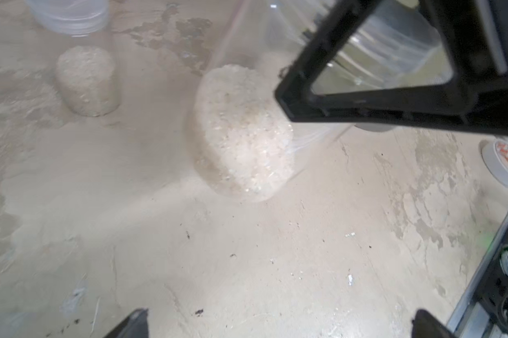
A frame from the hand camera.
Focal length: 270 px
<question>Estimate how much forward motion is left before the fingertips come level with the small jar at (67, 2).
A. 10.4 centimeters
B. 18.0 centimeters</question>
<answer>B</answer>
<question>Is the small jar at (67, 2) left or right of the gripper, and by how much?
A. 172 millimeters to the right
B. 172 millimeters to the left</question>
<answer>B</answer>
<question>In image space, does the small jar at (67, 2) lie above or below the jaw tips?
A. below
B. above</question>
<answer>B</answer>
